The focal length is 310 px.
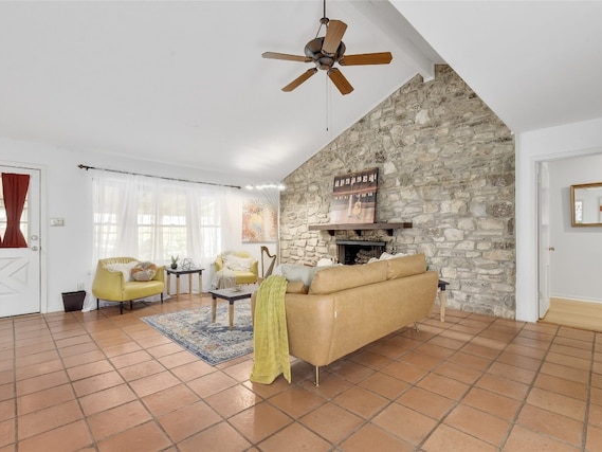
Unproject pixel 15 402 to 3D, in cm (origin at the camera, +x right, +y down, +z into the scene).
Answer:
(-201, 125, 218)

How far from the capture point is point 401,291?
310 cm

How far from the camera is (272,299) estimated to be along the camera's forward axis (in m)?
2.54

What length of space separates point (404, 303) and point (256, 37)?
132 inches

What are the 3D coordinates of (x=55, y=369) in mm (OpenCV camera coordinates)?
(-2133, 1250, 2695)

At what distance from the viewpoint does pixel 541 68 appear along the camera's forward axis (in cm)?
277

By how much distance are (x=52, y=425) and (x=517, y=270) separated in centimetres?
503

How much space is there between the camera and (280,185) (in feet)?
19.7

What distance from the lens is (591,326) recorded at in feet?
12.8

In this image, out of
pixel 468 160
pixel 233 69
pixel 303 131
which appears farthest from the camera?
pixel 303 131

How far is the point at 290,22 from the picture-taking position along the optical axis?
3.55 meters

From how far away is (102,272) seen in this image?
4617 mm

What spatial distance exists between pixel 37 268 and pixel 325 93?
5.03 metres

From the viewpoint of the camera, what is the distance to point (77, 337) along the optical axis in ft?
11.5

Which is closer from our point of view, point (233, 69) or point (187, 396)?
point (187, 396)

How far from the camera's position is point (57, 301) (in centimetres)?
460

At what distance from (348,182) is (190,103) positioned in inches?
124

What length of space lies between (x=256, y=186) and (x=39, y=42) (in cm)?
391

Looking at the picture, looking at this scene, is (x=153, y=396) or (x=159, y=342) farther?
(x=159, y=342)

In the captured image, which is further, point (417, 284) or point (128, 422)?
point (417, 284)

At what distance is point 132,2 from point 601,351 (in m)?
5.53

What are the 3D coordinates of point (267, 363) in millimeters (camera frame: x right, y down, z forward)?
(-271, 1096, 2503)

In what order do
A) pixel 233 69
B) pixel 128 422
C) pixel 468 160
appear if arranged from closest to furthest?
pixel 128 422 < pixel 233 69 < pixel 468 160
